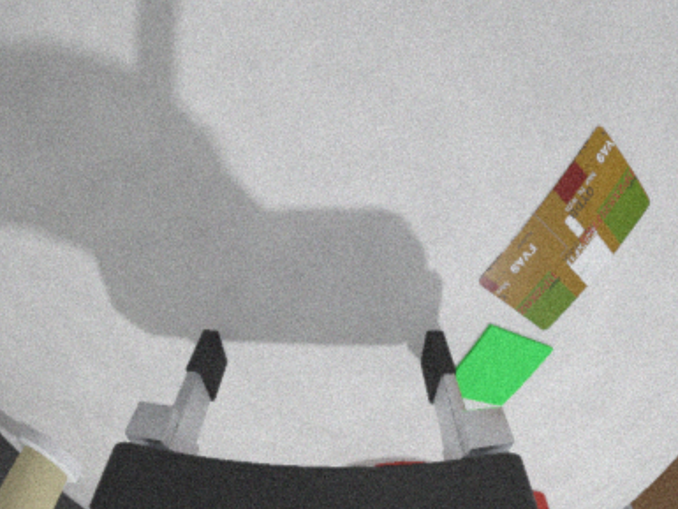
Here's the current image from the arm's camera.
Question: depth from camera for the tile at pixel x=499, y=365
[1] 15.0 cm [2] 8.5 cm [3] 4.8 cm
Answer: [1]

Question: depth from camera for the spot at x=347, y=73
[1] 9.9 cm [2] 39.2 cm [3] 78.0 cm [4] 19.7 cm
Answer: [1]

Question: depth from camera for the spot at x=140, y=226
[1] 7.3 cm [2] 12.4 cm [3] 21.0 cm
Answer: [2]

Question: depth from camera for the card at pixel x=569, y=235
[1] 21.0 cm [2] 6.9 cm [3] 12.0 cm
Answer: [3]

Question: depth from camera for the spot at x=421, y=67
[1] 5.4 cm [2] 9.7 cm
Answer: [2]

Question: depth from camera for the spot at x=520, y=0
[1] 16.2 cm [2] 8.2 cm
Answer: [2]

